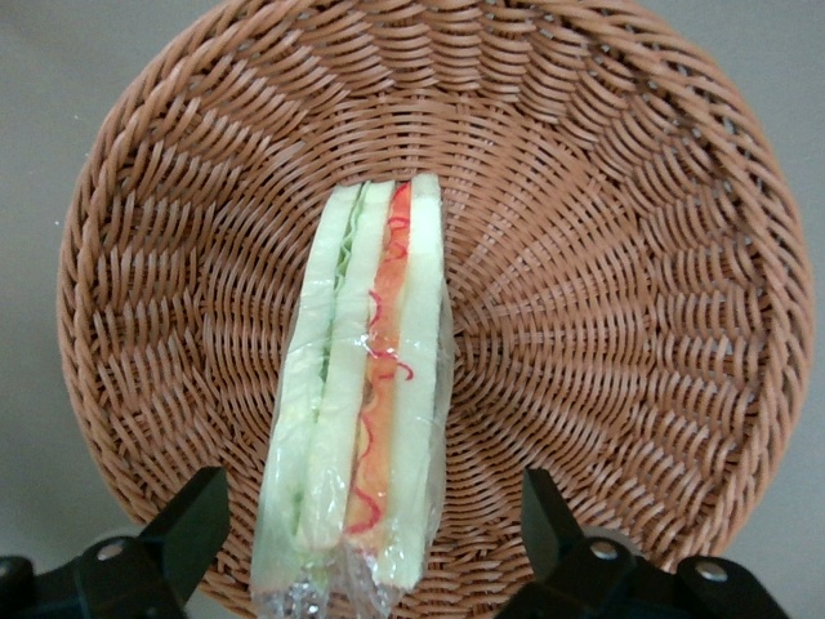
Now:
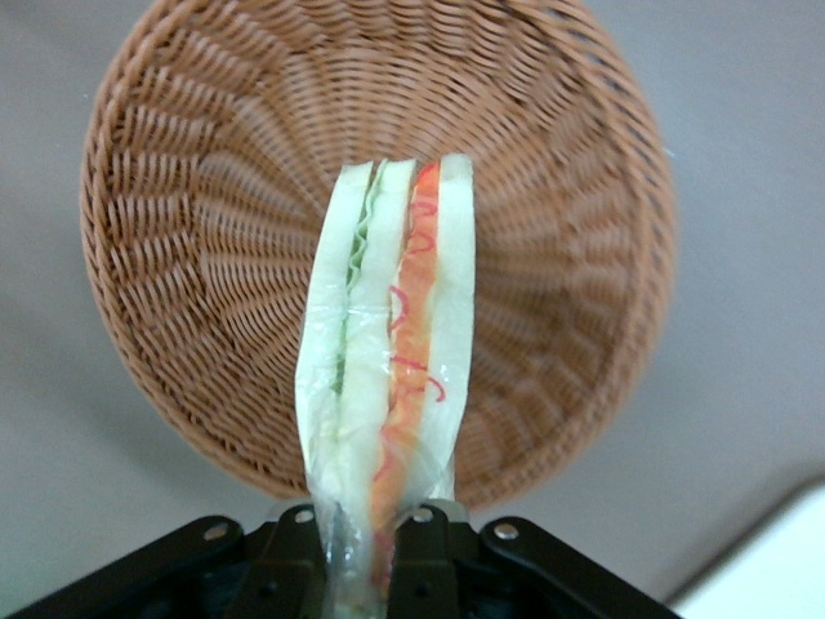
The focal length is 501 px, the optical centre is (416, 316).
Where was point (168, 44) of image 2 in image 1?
[206, 72]
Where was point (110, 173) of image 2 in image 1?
[106, 221]
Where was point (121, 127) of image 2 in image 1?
[130, 165]
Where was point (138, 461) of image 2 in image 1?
hidden
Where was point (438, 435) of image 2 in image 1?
moved
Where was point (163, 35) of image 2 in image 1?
[202, 61]
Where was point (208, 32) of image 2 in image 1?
[258, 63]
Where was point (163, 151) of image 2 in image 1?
[175, 197]
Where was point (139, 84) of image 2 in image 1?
[162, 116]
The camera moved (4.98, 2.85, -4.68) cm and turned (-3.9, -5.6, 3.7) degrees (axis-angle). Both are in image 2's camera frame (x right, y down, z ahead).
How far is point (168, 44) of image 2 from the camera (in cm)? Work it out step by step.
In image 1: (206, 72)
Lens distortion: small
Without the rotation = (206, 72) rotated by (3.9, 5.6, -3.7) degrees = (239, 51)
Parallax in x = 239 - 168 = 71 px
Pixels from centre = 239 - 416 = -177 px
Depth = (focal length * move right - pixels from centre * move ahead) / parallax = (501 * 4.98 - (-177) * (-4.68)) / 71 = (2494.98 - 828.36) / 71 = 1666.62 / 71 = 23.5 cm
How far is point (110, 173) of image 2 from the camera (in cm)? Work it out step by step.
In image 1: (106, 221)
Lens distortion: small
Without the rotation = (106, 221) rotated by (3.9, 5.6, -3.7) degrees = (160, 209)
Parallax in x = 160 - 110 = 50 px
Pixels from centre = 160 - 416 = -256 px
Depth = (focal length * move right - pixels from centre * move ahead) / parallax = (501 * 4.98 - (-256) * (-4.68)) / 50 = (2494.98 - 1198.08) / 50 = 1296.9 / 50 = 25.9 cm
